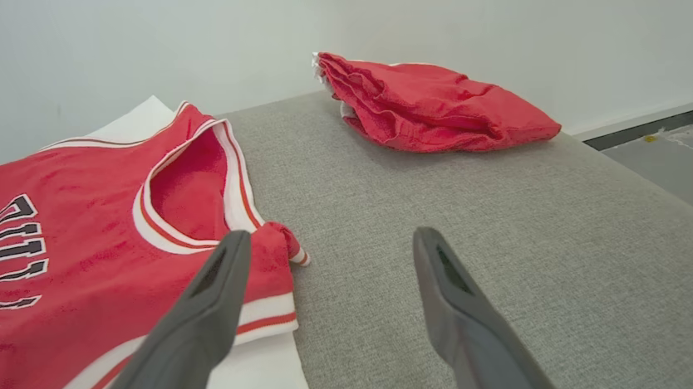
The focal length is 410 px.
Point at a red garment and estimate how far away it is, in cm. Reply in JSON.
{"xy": [425, 110], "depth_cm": 29.5}
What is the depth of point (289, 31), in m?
0.601
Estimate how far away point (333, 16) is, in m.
0.609
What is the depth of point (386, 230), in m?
0.250
